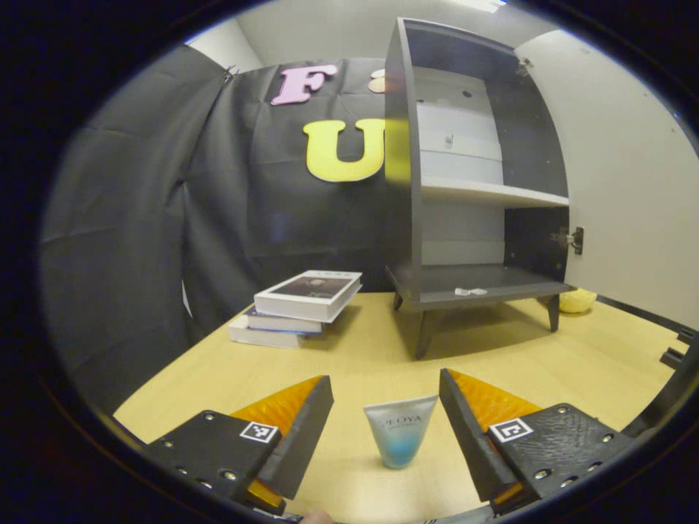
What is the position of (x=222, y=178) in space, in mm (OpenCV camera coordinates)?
(-537, -385, 803)

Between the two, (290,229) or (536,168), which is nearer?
(536,168)

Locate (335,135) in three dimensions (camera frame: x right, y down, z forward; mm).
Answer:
(-75, -573, 808)

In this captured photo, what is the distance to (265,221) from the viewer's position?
83.2cm

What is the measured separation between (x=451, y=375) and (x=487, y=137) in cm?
84.6

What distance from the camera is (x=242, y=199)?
2.679ft

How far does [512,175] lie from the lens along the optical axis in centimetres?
56.3

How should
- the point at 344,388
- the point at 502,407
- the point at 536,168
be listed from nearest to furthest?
the point at 502,407 < the point at 344,388 < the point at 536,168

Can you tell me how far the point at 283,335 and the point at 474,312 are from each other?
499 millimetres

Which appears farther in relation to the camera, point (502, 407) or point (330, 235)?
point (330, 235)

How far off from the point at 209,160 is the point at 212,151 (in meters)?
0.049

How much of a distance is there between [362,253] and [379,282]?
0.138 m

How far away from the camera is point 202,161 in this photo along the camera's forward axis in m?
0.787

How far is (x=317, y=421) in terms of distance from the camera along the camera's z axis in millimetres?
102

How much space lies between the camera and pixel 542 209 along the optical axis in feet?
1.392

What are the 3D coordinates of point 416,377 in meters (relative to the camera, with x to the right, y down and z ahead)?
(0.107, 0.221, 0.334)

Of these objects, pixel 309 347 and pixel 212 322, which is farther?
pixel 212 322

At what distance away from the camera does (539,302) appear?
561mm

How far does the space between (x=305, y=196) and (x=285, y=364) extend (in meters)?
0.656

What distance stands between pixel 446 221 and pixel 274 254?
0.611 metres

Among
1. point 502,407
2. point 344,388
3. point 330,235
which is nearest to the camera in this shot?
point 502,407

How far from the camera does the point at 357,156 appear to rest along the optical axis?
81.6cm
